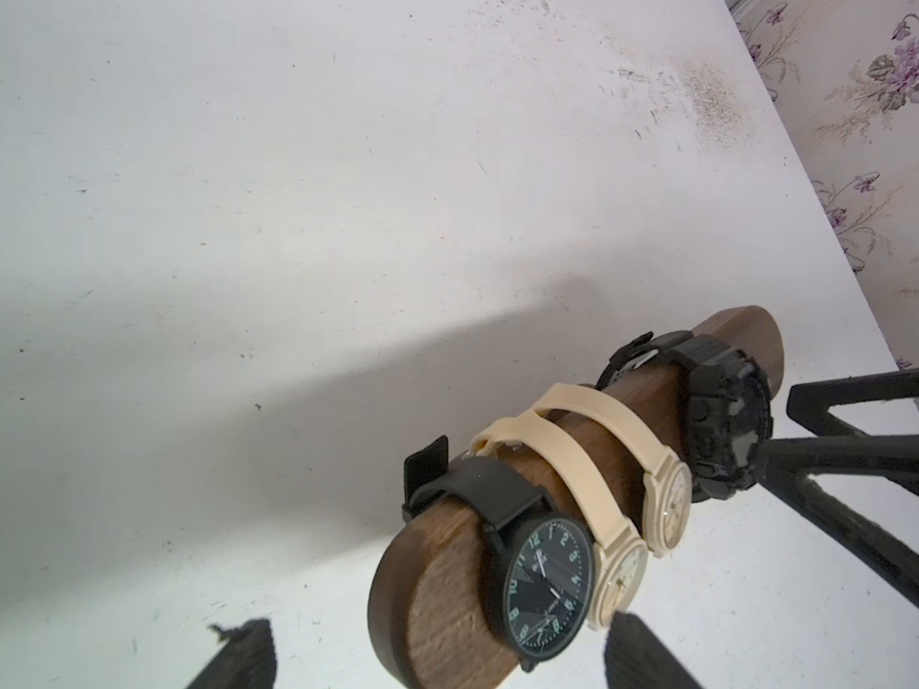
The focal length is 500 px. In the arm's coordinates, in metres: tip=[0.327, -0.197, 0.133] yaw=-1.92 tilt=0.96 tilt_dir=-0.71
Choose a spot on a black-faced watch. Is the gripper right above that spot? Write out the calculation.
Black-faced watch: pixel (546, 583)
Going straight down, the gripper lands at: (366, 625)
Offset right in the image ≈ 0.051 m
Offset up in the image ≈ 0.010 m
Image right, in the arm's axes = (cos(yaw), sin(yaw)) = (cos(-1.92), sin(-1.92)) = (-0.342, -0.940)
Image up, in the arm's axes = (-sin(yaw), cos(yaw)) = (0.940, -0.342)
Move = offset right × image right + offset up × image up = 0.051 × (-0.342, -0.940) + 0.010 × (0.940, -0.342) = (-0.008, -0.051) m
New position = tip + move = (0.327, -0.197) + (-0.008, -0.051) = (0.319, -0.248) m
Length of the move = √((-0.008)² + (-0.051)²) = 0.052 m
Lined up (within 0.02 m)? 0.052 ≥ 0.02, so no
